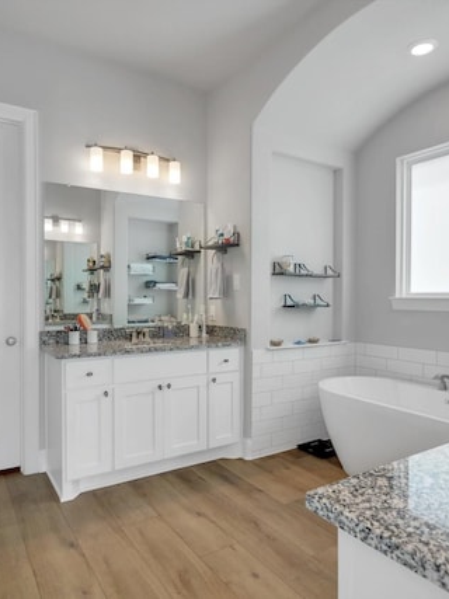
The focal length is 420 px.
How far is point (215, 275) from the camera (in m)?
3.40
